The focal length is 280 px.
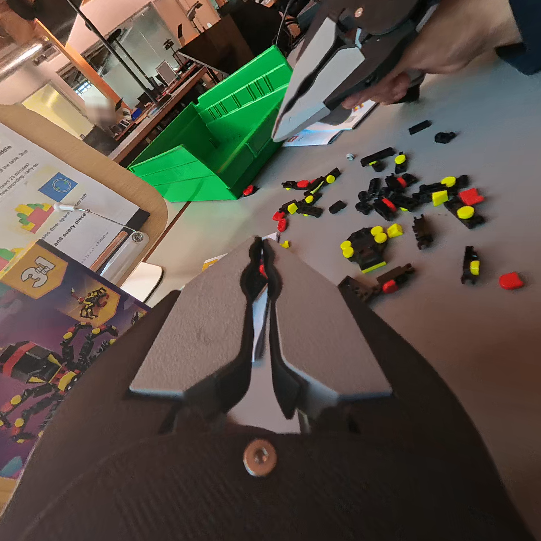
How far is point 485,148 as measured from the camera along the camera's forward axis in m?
0.20

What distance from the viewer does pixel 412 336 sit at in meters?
0.15

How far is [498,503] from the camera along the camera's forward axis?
5.0 centimetres

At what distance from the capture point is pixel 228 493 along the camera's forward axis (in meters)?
0.05

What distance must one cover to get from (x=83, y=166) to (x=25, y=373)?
9.40 inches

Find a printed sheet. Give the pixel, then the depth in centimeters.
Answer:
(5, 185), 28.2 centimeters

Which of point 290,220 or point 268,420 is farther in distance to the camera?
point 290,220

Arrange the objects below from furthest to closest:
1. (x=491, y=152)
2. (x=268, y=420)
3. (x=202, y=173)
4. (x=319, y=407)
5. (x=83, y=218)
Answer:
(x=202, y=173) → (x=83, y=218) → (x=491, y=152) → (x=268, y=420) → (x=319, y=407)

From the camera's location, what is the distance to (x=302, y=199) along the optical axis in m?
0.28

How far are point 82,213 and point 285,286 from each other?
310mm

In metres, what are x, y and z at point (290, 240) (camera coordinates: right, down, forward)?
(0.018, -0.029, 0.264)

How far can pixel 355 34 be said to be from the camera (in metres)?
0.23

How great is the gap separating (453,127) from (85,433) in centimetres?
29.8

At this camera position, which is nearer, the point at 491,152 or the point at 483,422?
the point at 483,422

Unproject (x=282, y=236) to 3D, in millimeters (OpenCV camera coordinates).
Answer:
(12, -34, 276)

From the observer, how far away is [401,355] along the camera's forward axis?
7.4 centimetres

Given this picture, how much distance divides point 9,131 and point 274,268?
38.2 cm

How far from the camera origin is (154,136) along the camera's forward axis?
181.7 cm
